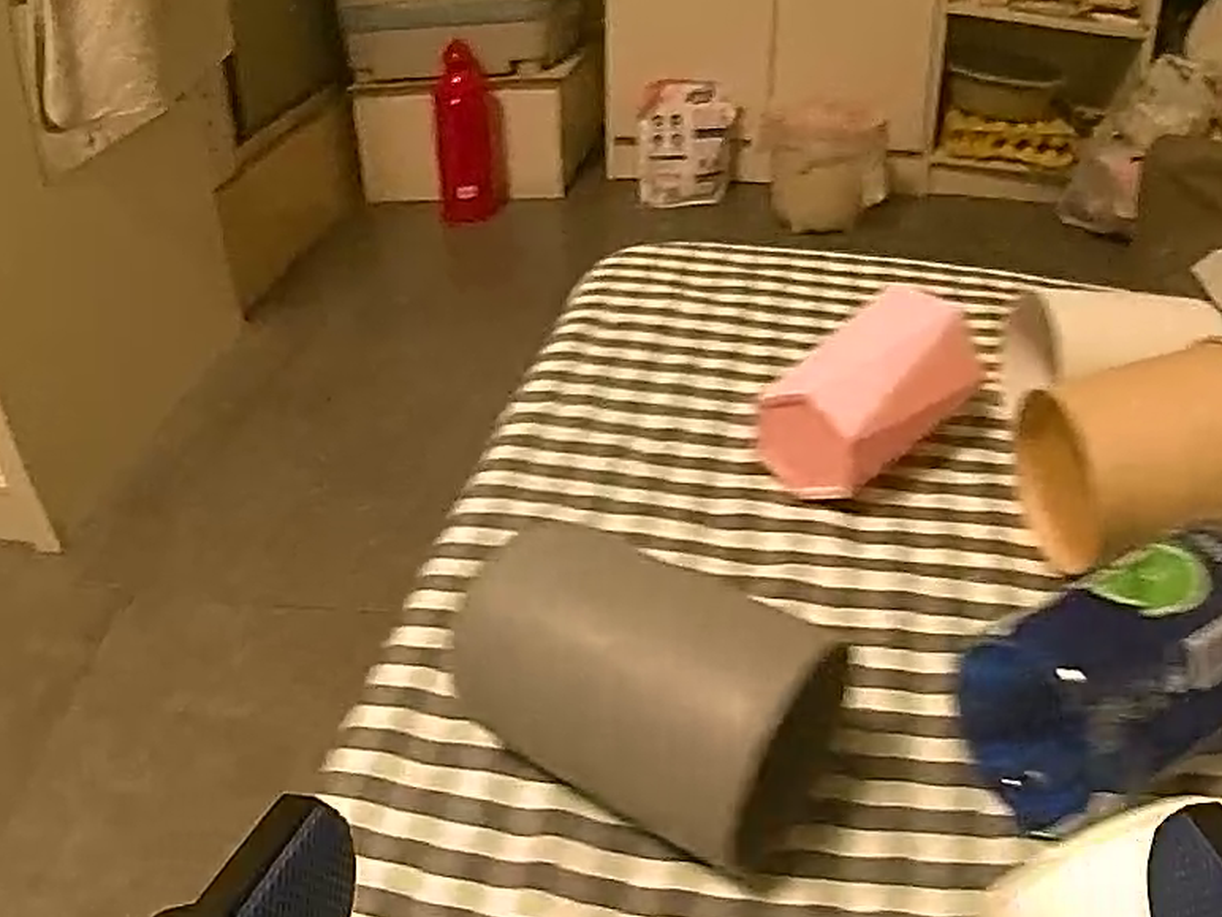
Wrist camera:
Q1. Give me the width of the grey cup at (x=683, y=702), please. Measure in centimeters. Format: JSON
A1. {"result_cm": 6.7}

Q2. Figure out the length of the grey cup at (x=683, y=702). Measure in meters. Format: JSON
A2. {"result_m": 0.116}

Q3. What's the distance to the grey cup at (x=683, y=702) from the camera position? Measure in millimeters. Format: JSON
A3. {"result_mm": 235}

